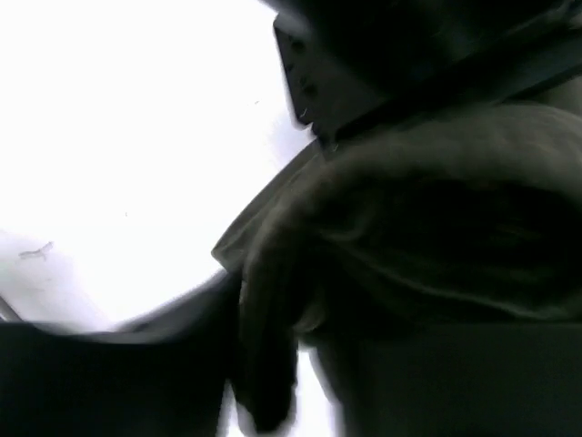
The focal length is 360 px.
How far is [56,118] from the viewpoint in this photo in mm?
273

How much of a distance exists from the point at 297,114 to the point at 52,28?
0.780 ft

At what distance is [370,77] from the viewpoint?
0.105 m

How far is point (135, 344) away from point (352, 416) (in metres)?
0.047

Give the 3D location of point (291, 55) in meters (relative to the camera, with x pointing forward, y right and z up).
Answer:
(0.134, -0.003, 0.060)

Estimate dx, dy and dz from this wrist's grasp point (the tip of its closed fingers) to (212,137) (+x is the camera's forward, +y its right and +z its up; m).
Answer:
(0.098, -0.054, 0.073)

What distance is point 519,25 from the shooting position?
0.285 feet

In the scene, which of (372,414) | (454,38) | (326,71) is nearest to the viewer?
(372,414)

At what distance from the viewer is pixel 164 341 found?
0.061 metres

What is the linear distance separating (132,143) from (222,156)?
0.238 feet

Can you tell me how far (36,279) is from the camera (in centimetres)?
31.7

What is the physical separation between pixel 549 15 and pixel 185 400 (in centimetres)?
12.1

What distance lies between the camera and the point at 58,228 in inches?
11.74

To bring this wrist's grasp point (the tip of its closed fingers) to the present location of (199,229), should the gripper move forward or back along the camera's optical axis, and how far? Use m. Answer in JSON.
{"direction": "forward", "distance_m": 0.117}

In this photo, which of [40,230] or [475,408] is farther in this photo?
[40,230]

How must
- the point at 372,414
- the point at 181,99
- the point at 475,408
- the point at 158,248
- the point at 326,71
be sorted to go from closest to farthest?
1. the point at 475,408
2. the point at 372,414
3. the point at 326,71
4. the point at 181,99
5. the point at 158,248

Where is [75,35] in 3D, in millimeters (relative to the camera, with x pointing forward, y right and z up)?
(253, -161, 130)

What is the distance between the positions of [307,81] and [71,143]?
0.234 m

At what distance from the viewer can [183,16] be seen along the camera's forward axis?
232mm

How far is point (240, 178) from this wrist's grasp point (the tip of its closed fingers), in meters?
0.115

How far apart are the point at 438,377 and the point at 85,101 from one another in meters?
0.304

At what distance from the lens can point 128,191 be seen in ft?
0.896

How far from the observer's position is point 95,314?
311 millimetres

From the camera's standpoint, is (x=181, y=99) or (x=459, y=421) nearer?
(x=459, y=421)

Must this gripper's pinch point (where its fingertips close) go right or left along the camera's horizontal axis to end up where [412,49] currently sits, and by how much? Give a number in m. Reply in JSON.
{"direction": "right", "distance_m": 0.037}

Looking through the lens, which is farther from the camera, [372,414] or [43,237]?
[43,237]

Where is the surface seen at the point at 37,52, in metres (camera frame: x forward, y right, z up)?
(0.263, -0.195, 0.122)
